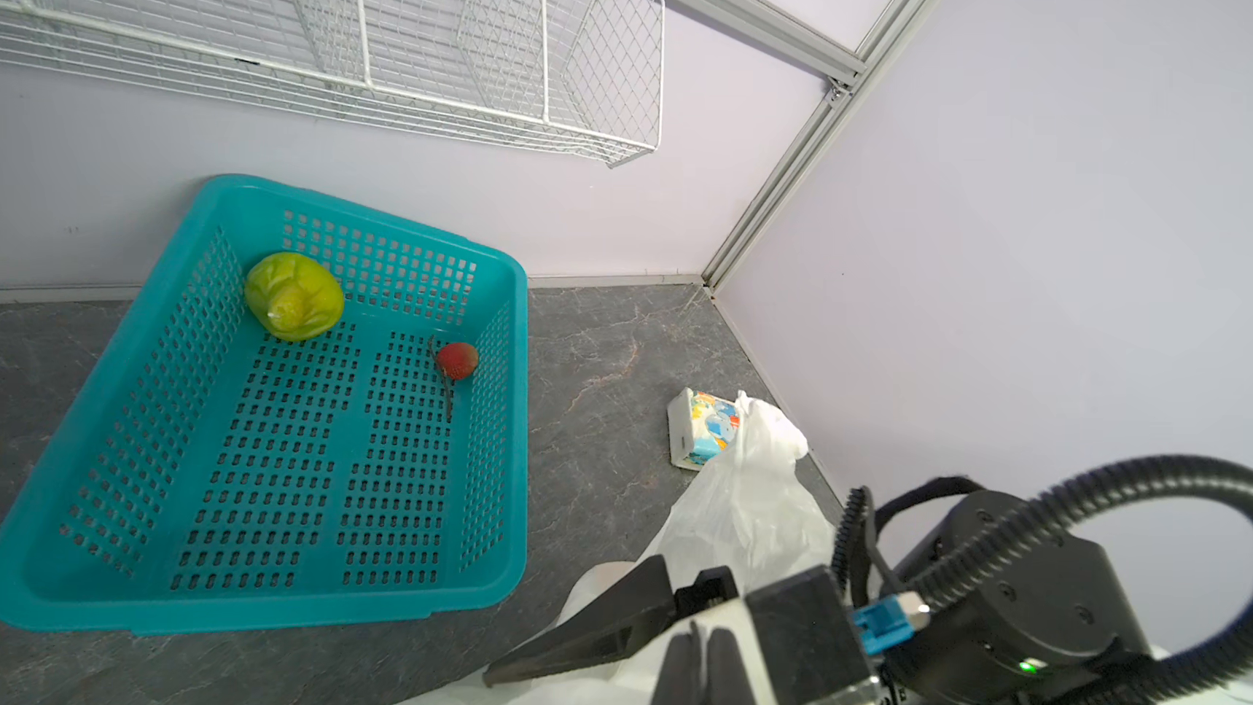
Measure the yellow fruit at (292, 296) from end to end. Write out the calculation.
Real span ≈ 7.0 cm
Edges: (262, 325), (323, 268)
Span in the image = √((323 − 262)² + (325 − 268)²) = 83 px
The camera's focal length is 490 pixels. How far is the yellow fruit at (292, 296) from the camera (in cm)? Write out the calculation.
Distance = focal length × real span ÷ span in the image = 490 × 7.0 ÷ 83 = 41.3 cm
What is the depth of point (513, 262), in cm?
54.2
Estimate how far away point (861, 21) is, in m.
0.672
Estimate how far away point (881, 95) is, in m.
0.723
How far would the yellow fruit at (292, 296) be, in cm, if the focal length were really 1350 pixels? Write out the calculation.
Distance = focal length × real span ÷ span in the image = 1350 × 7.0 ÷ 83 = 113.9 cm
